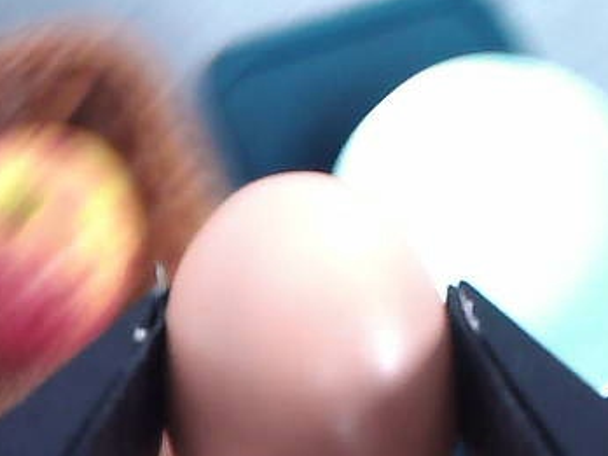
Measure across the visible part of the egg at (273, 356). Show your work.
Physical size ≈ 3.9 cm
Edges: (168, 356), (449, 356)
Apparent size = 449 − 168 = 281 px
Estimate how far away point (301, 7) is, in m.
0.402
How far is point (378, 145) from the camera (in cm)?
32.6
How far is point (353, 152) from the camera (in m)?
0.310
